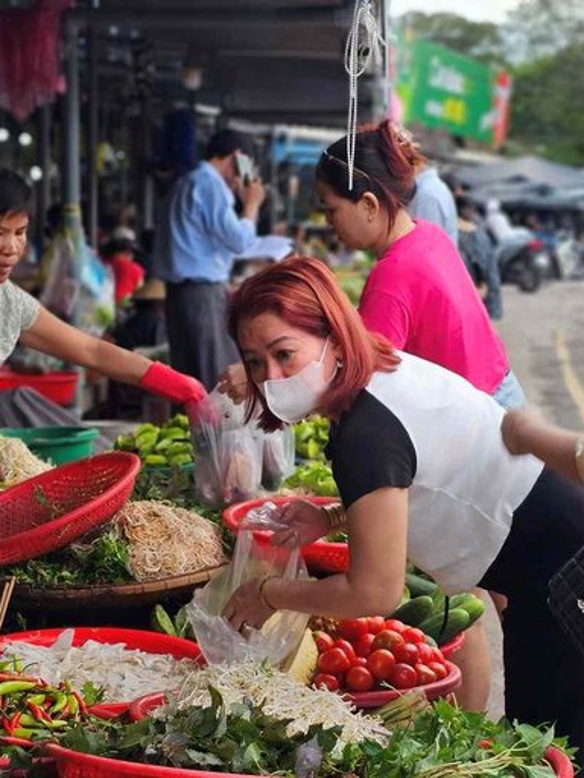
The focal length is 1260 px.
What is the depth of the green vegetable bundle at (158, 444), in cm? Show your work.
Edge pixels: (114, 444), (192, 444)
True size: about 34.9 cm
Size in the image = 192 - 114 = 78 px
Distance = focal length * true size / size in the image = 1260 * 34.9 / 78 = 563.8 cm
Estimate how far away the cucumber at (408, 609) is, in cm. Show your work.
Edge pixels: (387, 618), (433, 600)
True size: about 14.5 cm
Size in the image = sqrt((433 - 387)^2 + (618 - 600)^2) = 49 px
Distance = focal length * true size / size in the image = 1260 * 14.5 / 49 = 372.9 cm
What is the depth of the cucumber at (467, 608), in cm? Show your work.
Edge pixels: (449, 608), (484, 608)
True size: about 10.9 cm
Size in the image = 484 - 449 = 35 px
Distance = focal length * true size / size in the image = 1260 * 10.9 / 35 = 392.4 cm
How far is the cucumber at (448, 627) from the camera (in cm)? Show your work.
Edge pixels: (429, 637), (466, 610)
True size: about 13.5 cm
Size in the image = sqrt((466 - 429)^2 + (637 - 610)^2) = 46 px
Distance = focal length * true size / size in the image = 1260 * 13.5 / 46 = 369.8 cm
